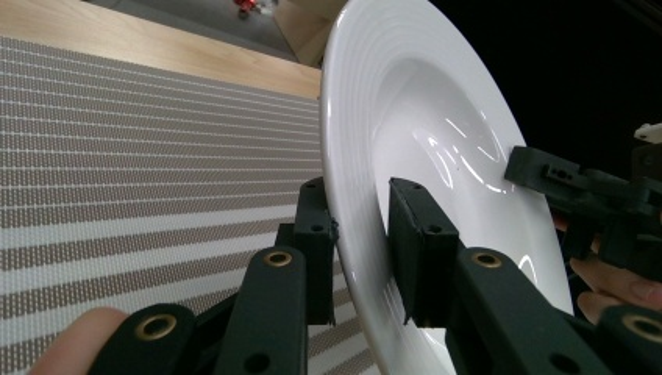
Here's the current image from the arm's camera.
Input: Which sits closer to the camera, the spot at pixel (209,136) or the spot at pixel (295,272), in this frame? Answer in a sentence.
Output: Between the spot at pixel (295,272) and the spot at pixel (209,136), the nearer to the camera turns out to be the spot at pixel (295,272).
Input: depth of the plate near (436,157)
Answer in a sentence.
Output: In camera coordinates, the plate near (436,157) has a depth of 19.1 centimetres.
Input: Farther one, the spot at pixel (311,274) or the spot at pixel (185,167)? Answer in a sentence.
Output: For the spot at pixel (311,274) versus the spot at pixel (185,167), the deeper object is the spot at pixel (185,167).
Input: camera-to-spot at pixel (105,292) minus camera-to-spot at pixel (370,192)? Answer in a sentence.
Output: With the spot at pixel (370,192) set to zero depth, the spot at pixel (105,292) sits at 7.5 centimetres.
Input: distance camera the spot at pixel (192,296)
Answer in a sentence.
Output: The spot at pixel (192,296) sits 19.6 centimetres from the camera.
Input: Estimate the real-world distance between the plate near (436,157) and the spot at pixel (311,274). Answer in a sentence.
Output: distance from the plate near (436,157) to the spot at pixel (311,274) is roughly 13.6 centimetres
